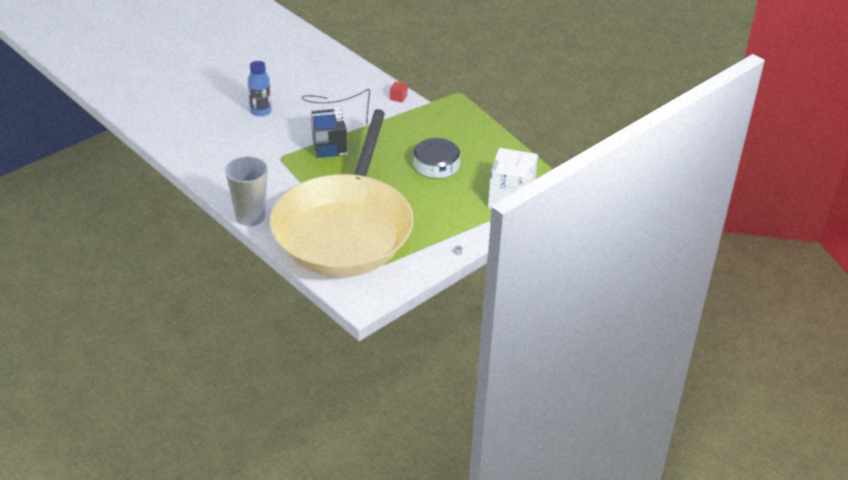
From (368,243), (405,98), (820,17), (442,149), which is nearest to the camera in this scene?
(368,243)

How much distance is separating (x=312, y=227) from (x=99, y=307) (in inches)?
45.29

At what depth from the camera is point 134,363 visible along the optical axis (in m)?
2.898

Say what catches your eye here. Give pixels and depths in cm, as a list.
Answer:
- box [329, 133]: 220.8 cm
- bottle [259, 89]: 229.7 cm

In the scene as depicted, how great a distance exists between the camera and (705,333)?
3.027m

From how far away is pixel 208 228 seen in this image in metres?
3.276

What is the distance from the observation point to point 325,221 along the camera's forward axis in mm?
2099

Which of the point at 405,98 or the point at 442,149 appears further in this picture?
the point at 405,98

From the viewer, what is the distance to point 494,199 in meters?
2.126

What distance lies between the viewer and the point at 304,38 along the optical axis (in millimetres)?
2554

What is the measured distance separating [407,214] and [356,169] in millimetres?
144

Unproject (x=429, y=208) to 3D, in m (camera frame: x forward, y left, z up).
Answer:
(2.139, -0.010, 0.055)

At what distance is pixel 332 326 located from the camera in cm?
301.0

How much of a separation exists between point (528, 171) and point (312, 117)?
423 millimetres

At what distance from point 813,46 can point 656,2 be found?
1390 mm

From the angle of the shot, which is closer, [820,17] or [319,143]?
[319,143]

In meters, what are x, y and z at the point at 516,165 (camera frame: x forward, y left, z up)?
(2.104, -0.160, 0.128)

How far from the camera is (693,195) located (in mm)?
1817
